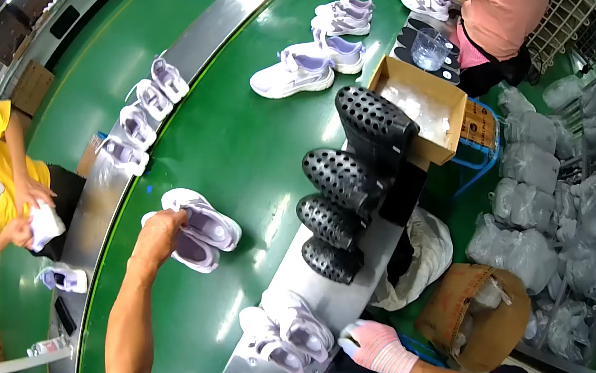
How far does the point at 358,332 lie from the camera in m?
0.40

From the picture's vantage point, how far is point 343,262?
49.3 centimetres

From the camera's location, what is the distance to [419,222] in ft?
3.65

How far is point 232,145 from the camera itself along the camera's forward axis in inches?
29.30

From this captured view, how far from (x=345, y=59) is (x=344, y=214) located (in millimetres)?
513

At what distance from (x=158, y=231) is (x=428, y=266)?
3.636ft

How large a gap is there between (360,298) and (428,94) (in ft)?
1.99

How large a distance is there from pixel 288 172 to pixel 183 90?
448mm

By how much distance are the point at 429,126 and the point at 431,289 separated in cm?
102.1

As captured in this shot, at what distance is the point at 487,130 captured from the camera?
798 millimetres

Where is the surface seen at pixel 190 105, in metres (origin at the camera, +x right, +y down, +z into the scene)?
(-0.368, -0.282, 0.800)

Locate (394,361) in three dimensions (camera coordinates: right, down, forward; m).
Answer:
(0.160, 0.287, 0.334)

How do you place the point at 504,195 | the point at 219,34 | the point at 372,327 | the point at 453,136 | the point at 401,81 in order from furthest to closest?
the point at 504,195 → the point at 219,34 → the point at 401,81 → the point at 453,136 → the point at 372,327

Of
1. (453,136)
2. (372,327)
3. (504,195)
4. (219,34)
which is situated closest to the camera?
(372,327)

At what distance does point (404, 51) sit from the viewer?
2.172 ft

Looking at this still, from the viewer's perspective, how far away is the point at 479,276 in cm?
85.1

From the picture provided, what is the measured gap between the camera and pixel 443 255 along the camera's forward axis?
44.13 inches

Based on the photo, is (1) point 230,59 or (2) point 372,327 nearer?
(2) point 372,327

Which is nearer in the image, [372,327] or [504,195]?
[372,327]

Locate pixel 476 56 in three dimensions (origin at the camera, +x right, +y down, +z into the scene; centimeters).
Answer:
(63.1, -48.1, 67.3)

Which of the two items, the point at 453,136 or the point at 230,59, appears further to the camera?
the point at 230,59

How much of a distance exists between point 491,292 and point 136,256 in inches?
54.15

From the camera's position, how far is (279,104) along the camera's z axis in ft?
2.49
